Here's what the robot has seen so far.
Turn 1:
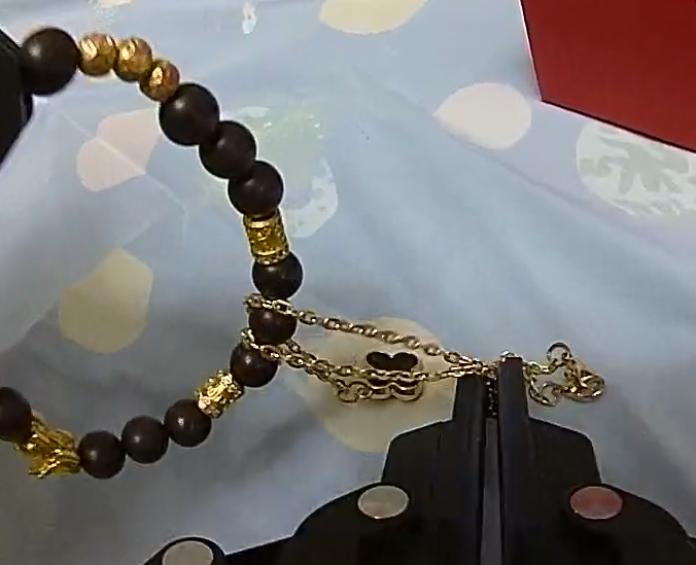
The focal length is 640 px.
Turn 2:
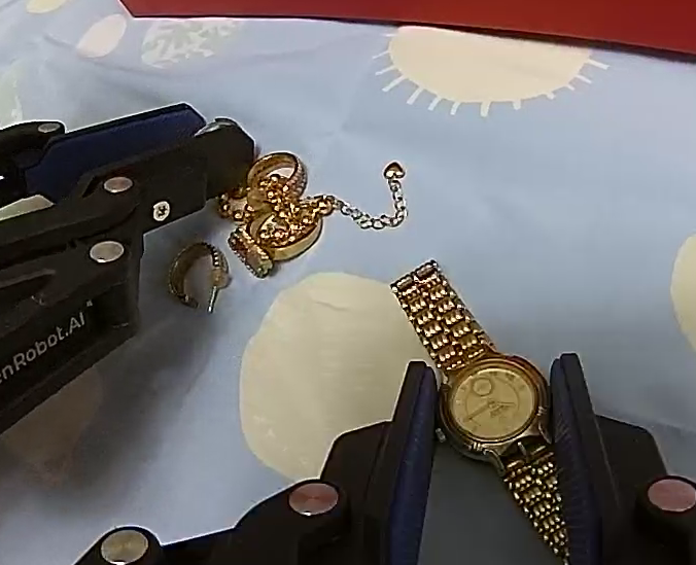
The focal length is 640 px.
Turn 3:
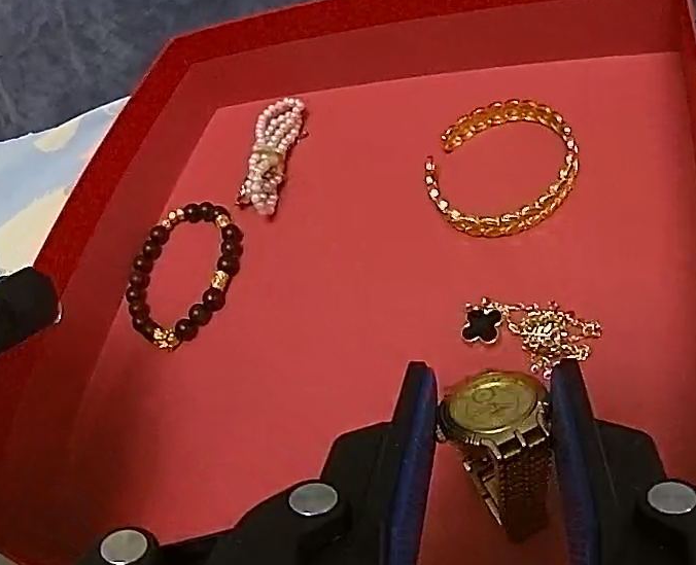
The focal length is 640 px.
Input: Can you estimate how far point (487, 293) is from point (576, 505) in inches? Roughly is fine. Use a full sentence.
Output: As the crow flies, point (576, 505) to point (487, 293) is 5 in.
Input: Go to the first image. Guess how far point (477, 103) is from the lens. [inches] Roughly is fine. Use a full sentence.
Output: Along the camera's viewing axis, point (477, 103) is 7 in out.
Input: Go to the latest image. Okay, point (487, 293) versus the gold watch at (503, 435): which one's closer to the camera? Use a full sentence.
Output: Point (487, 293) and the gold watch at (503, 435) differ in depth, and the closer of them is the gold watch at (503, 435).
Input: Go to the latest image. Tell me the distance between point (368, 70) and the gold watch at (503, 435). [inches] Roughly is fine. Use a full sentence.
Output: The Euclidean distance from point (368, 70) to the gold watch at (503, 435) measures 8 in.
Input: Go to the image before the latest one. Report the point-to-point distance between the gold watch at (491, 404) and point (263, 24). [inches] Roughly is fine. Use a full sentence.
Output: A string stretched from the gold watch at (491, 404) to point (263, 24) would measure 6 in.
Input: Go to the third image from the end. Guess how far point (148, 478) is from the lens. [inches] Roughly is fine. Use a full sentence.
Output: The distance between the lens and point (148, 478) is 6 in.
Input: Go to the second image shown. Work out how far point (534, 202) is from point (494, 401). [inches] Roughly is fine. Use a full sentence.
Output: Point (534, 202) and point (494, 401) are 2 in apart.
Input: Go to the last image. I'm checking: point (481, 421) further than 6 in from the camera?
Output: no
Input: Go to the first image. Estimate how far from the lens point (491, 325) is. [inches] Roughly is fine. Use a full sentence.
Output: The distance between the lens and point (491, 325) is 5 in.
